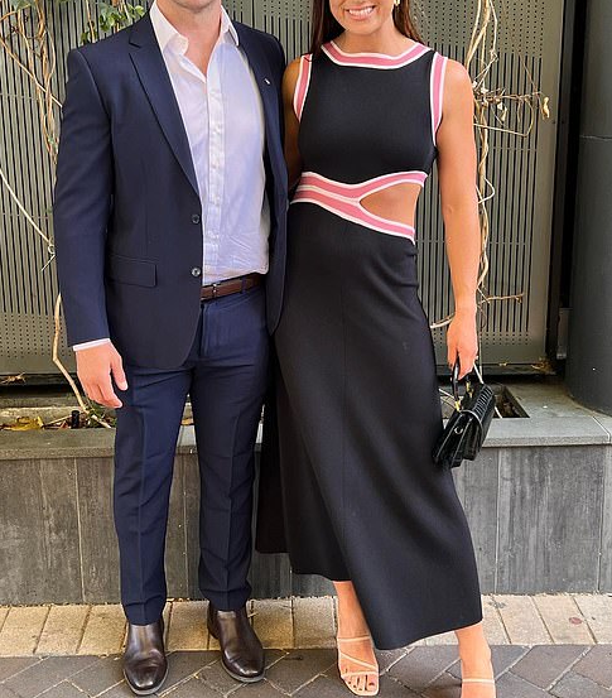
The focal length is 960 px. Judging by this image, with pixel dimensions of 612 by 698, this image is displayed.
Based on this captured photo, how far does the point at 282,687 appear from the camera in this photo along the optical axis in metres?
2.96

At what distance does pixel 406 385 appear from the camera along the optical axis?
2709mm

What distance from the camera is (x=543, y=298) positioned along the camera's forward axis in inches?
161

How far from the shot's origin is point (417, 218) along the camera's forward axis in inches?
157

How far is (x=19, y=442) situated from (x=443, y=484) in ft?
4.83

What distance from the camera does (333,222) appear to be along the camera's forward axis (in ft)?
8.56

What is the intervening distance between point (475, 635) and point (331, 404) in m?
0.80

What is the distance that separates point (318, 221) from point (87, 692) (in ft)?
5.14

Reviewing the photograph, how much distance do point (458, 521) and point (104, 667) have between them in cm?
121

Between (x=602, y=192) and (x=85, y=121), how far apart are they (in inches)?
75.8

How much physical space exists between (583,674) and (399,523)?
2.60ft

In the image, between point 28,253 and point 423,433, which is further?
point 28,253

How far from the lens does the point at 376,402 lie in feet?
8.95

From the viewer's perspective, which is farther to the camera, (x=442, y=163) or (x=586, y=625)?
(x=586, y=625)

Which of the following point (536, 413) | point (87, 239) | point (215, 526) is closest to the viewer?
point (87, 239)

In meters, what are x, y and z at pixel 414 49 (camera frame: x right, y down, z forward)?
(0.29, -0.80, 2.53)

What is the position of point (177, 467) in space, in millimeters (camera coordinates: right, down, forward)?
(-438, 403, 3267)

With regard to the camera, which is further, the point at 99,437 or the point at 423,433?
the point at 99,437

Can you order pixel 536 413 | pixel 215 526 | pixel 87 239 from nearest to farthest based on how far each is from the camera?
1. pixel 87 239
2. pixel 215 526
3. pixel 536 413

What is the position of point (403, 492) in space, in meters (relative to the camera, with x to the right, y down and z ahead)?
(0.28, 0.41, 2.75)

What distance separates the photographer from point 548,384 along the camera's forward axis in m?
3.97

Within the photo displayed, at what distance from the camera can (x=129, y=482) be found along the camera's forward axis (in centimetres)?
286

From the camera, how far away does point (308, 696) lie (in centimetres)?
291
